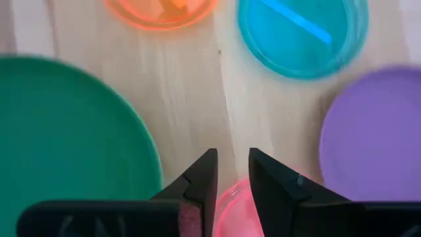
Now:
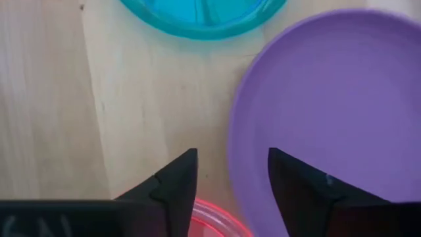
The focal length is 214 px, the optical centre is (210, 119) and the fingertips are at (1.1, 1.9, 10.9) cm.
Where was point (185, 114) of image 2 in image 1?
[284, 124]
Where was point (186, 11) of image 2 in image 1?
[289, 60]
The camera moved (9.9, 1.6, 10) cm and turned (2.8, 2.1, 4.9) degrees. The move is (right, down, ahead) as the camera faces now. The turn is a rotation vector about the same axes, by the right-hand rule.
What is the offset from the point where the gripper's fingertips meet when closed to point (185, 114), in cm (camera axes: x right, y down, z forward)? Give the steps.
Same point in image 1: (284, 124)
Lens distortion: small
Corrected for the turn = (284, 124) rotated by (-2.8, -2.1, -4.9) degrees = (276, 128)
Shift in x = 276 − 185 = 91 px
Pixels from centre = 276 − 210 = 66 px
Depth = (focal length × move right − pixels from centre × move ahead) / shift = (214 × 9.9 − 66 × 10) / 91 = (2118.6 − 660) / 91 = 1458.6 / 91 = 16.0 cm
Right of the camera = (x − centre x) × depth / focal length = (185 − 210) × 16.0 / 214 = -1.9 cm
Down from the camera = (y − centre y) × depth / focal length = (114 − 119) × 16.0 / 214 = -0.4 cm
From the fingertips = (right, down, depth) − fingertips = (-1.9, -0.4, 16.0) − (1.1, 1.9, 10.9) = (-3.0, -2.3, 5.1) cm
Is that point where the fingertips would close? no
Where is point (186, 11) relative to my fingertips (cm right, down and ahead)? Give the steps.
Same point in image 1: (289, 60)
Lens distortion: small
Corrected for the turn = (289, 60) rotated by (-2.8, -2.1, -4.9) degrees = (275, 66)
Shift in x = 275 − 186 = 89 px
Pixels from centre = 275 − 210 = 65 px
Depth = (focal length × move right − pixels from centre × move ahead) / shift = (214 × 9.9 − 65 × 10) / 89 = (2118.6 − 650) / 89 = 1468.6 / 89 = 16.5 cm
Right of the camera = (x − centre x) × depth / focal length = (186 − 210) × 16.5 / 214 = -1.9 cm
Down from the camera = (y − centre y) × depth / focal length = (11 − 119) × 16.5 / 214 = -8.3 cm
From the fingertips = (right, down, depth) − fingertips = (-1.9, -8.3, 16.5) − (1.1, 1.9, 10.9) = (-3.0, -10.2, 5.6) cm
Is that point where the fingertips would close? no
